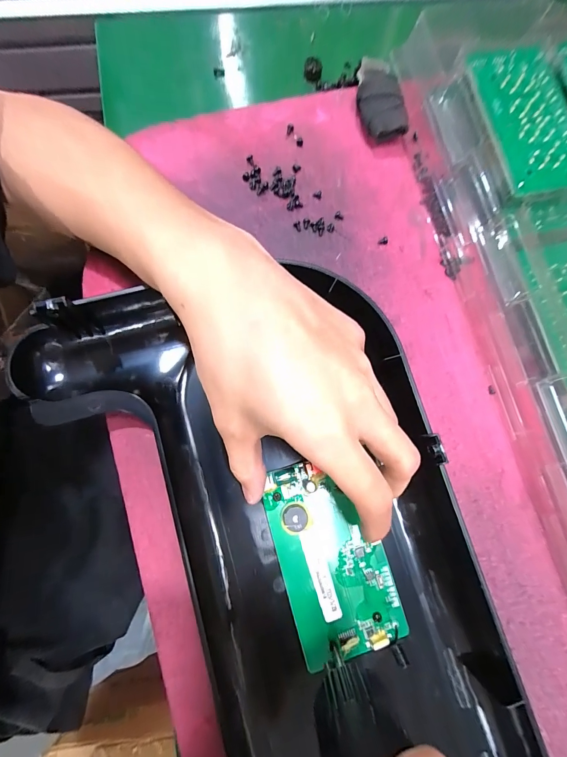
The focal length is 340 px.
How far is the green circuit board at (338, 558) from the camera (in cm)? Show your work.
Endpoints: (300, 463), (359, 656)
Actual span ~ 11.5 cm
Span in pixels = sqrt((359 - 300)**2 + (656 - 463)**2) = 202 px
Distance = focal length * actual span / span in pixels = 340 * 11.5 / 202 = 19.4 cm
